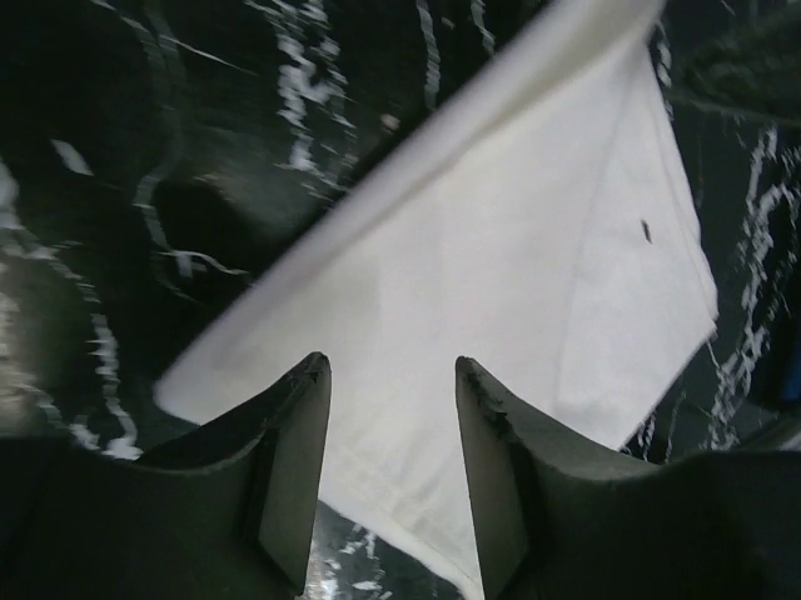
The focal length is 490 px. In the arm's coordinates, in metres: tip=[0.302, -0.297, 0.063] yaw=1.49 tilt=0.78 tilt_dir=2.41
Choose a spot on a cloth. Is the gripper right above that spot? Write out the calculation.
Cloth: at (521, 240)
Spot straight below the gripper: (336, 327)
Gap right in the image ~ 0.091 m
Gap up in the image ~ 0.028 m
Image right, in the arm's axes = (cos(yaw), sin(yaw)) = (cos(1.49), sin(1.49)) = (0.081, 0.997)
Image up, in the arm's axes = (-sin(yaw), cos(yaw)) = (-0.997, 0.081)
Move = gap right * image right + gap up * image up = 0.091 * (0.081, 0.997) + 0.028 * (-0.997, 0.081) = (-0.021, 0.093) m
Goal = tip + move = (0.302, -0.297) + (-0.021, 0.093) = (0.281, -0.204) m
Distance to move = sqrt((-0.021)**2 + 0.093**2) = 0.095 m
Lined up (within 0.02 m)? 0.095 >= 0.02, so no
